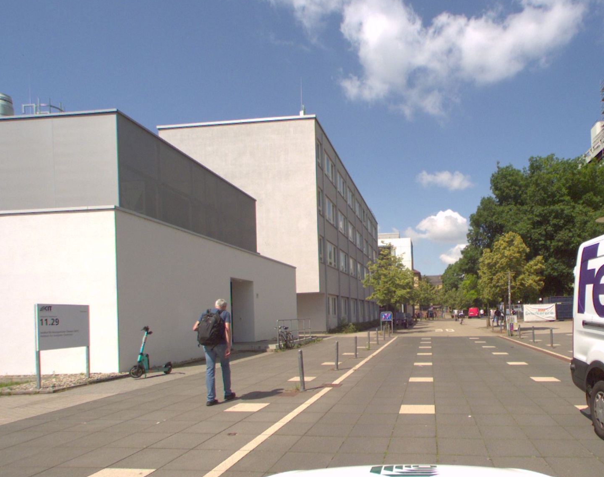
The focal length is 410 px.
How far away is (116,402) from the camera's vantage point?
8.00 metres

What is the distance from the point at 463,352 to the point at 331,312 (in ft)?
65.9

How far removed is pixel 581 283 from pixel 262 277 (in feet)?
57.3

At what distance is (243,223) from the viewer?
23.7 m

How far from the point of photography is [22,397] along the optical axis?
9.37 meters

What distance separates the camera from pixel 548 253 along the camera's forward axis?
4190 cm

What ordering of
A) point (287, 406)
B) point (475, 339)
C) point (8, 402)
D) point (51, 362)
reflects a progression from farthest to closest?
point (475, 339) → point (51, 362) → point (8, 402) → point (287, 406)

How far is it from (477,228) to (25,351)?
166 feet

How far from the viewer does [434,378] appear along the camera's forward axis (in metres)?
8.85

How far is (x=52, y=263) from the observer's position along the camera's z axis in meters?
12.8

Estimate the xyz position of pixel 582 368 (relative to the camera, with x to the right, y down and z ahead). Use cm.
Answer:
(358, 159, 443)

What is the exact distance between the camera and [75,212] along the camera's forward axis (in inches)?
502

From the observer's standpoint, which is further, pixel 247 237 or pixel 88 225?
pixel 247 237

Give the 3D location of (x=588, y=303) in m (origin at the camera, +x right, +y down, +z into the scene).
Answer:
(3.62, 0.75, 4.49)

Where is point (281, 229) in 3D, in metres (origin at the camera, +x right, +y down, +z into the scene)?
(-1.18, -0.54, 31.77)

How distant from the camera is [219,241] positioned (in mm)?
20940

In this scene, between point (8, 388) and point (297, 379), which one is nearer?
point (297, 379)

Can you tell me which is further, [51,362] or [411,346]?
[411,346]

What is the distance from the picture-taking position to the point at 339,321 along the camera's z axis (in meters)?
35.8

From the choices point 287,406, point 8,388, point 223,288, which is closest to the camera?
point 287,406

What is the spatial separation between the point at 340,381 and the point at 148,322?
6666 millimetres

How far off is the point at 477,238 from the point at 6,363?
50846 millimetres

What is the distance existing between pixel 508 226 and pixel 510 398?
1664 inches
